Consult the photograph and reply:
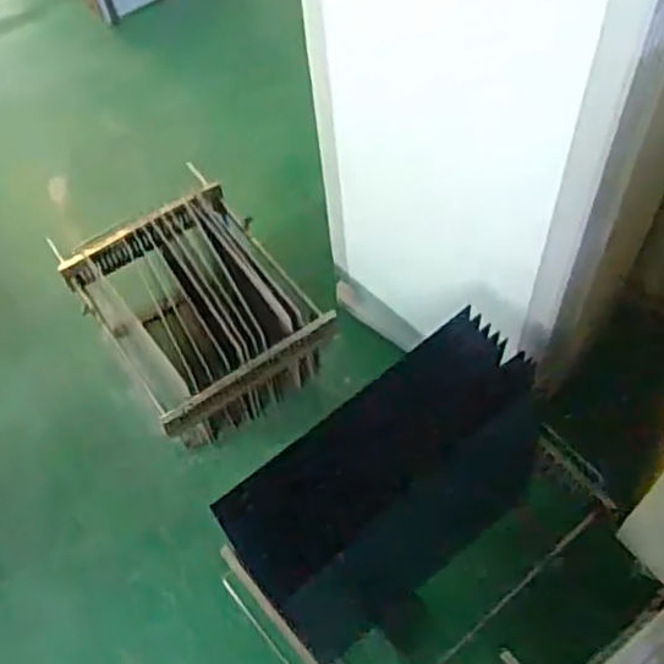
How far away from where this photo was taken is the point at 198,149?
2.440m

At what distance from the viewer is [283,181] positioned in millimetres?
2241

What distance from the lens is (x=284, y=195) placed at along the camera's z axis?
2210 mm

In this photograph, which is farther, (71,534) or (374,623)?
(71,534)

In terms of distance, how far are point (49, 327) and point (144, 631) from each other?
0.772m

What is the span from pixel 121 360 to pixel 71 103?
1.249 meters

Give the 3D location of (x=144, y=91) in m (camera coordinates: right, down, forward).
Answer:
(-0.623, -0.800, 2.598)

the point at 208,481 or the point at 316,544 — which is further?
the point at 208,481

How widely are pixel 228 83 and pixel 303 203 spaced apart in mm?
750

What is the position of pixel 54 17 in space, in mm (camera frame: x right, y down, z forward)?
(-894, -1009, 2534)

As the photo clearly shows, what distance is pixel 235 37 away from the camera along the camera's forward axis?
2.601m

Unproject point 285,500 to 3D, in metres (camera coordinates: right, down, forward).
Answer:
(-0.087, 0.318, 1.402)

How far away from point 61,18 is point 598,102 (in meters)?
2.117

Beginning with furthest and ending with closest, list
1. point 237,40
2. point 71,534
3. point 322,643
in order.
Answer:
point 237,40, point 71,534, point 322,643

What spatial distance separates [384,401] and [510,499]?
0.303m

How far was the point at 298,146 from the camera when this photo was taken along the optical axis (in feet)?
7.618

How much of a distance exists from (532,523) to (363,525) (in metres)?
0.320

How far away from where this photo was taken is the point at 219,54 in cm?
261.4

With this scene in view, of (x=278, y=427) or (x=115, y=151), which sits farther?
(x=115, y=151)

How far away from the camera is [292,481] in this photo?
1414 millimetres

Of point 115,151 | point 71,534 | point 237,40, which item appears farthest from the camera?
point 237,40

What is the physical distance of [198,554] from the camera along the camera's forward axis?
1513 mm

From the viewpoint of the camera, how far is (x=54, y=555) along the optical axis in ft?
5.119
